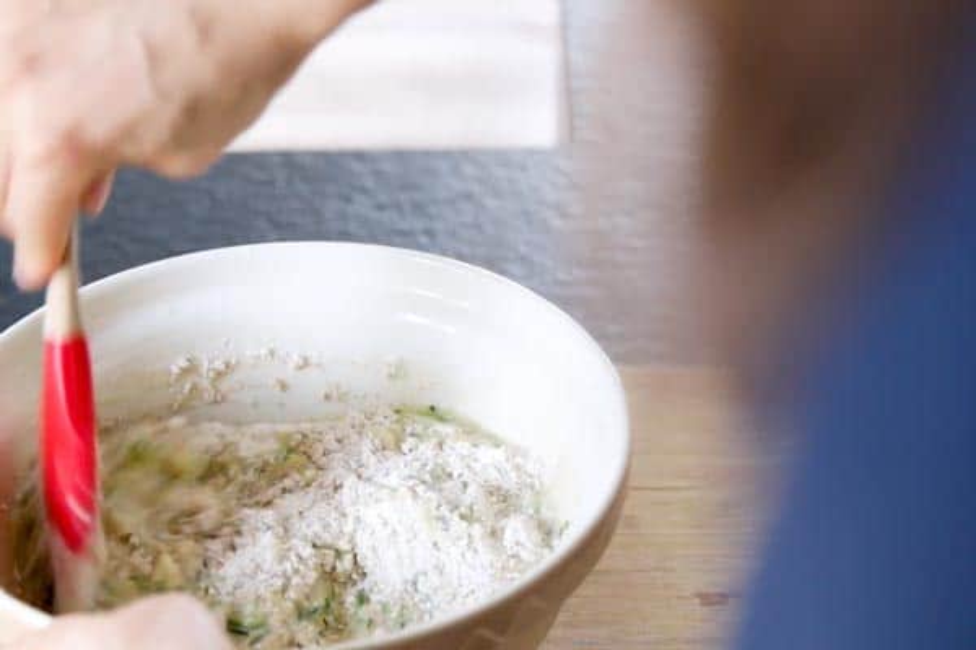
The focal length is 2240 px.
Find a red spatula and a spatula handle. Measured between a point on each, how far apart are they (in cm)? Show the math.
Red spatula: pixel (69, 444), depth ≈ 89.9 cm
Spatula handle: pixel (64, 296), depth ≈ 88.6 cm
Offset in the image plane ≈ 5.9 cm
Depth offset = 89.9 − 88.6 = 1.3 cm
Distance = √(offset in the image plane² + depth offset²) = √(5.9² + 1.3²) = 6.0 cm
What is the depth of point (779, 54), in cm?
78.4
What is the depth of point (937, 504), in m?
0.712
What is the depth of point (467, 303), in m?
1.010
